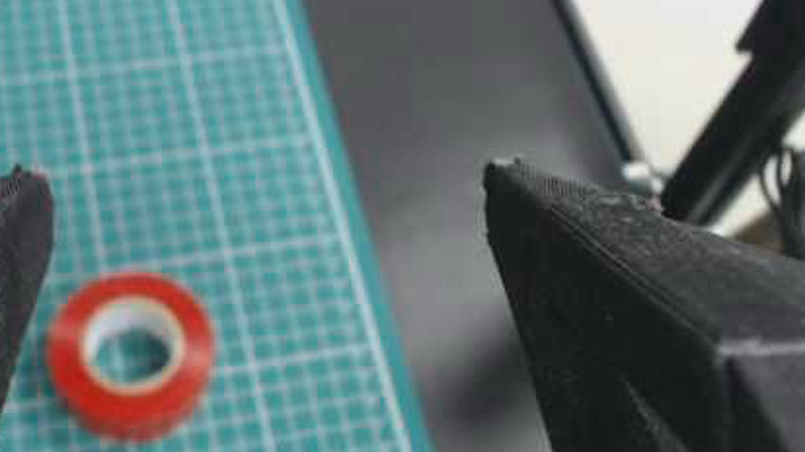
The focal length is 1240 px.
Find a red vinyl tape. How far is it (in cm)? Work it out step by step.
Position in the image: (143, 410)
Edges: (47, 356), (213, 356)
Size in the image = 213 - 47 = 166 px
Physical size ≈ 6.1 cm
Depth = focal length * physical size / size in the image = 1240 * 6.1 / 166 = 45.6 cm
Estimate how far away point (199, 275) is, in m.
0.504
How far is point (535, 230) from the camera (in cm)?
14.0
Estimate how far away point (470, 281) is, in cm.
51.9
